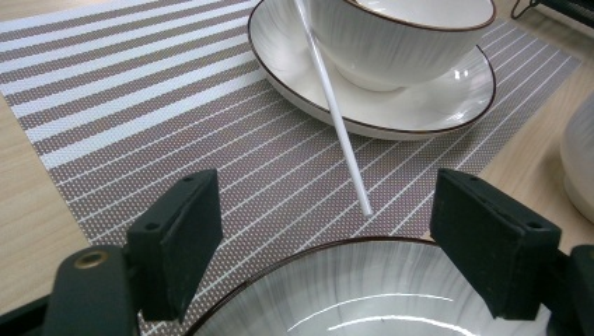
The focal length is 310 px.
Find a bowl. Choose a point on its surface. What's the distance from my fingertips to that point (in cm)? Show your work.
Where the fingertips would meet: pixel (323, 187), depth ≈ 11.4 cm
Bowl: pixel (392, 42), depth ≈ 16.1 cm
Forward = object depth − fingertip depth = 16.1 − 11.4 = 4.7 cm
Right of the fingertips ≈ 4.1 cm
Down from the fingertips ≈ -7.4 cm
Total distance = √(forward² + right² + down²) = √(4.7² + 4.1² + (-7.4)²) = 9.7 cm
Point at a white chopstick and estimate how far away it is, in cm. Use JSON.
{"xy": [315, 56], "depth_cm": 18.8}
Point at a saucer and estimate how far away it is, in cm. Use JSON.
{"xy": [426, 109], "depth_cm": 22.0}
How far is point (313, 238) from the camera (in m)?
0.157
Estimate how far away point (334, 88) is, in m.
0.221
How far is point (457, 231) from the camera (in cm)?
8.3
